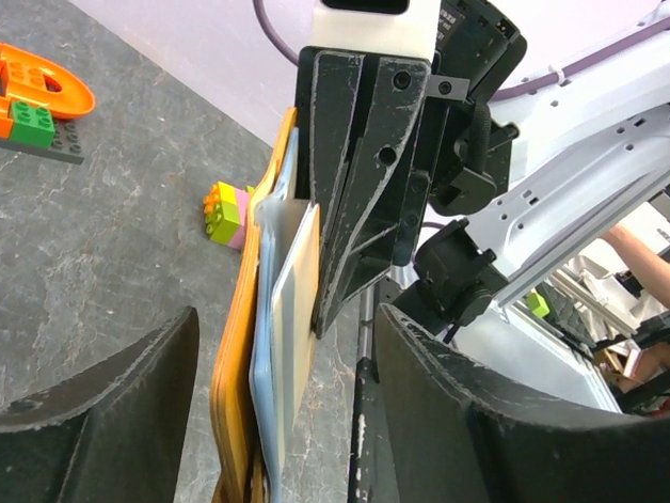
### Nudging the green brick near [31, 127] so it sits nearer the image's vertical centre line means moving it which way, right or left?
Right.

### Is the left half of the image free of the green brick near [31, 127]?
No.

